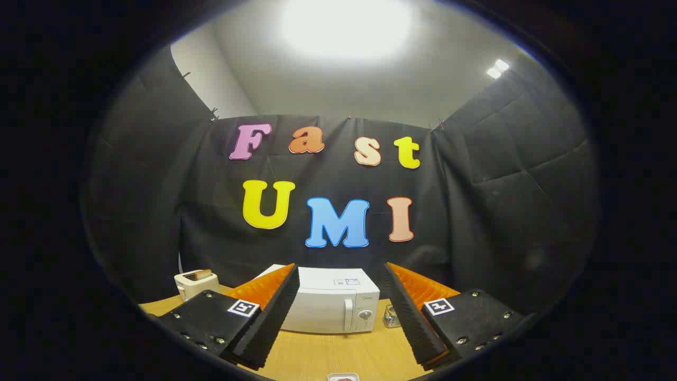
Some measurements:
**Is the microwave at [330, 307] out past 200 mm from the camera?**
Yes

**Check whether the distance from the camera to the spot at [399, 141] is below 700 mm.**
No

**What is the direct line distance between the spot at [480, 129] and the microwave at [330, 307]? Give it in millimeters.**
1229 mm

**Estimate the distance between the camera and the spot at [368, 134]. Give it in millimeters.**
1130 mm

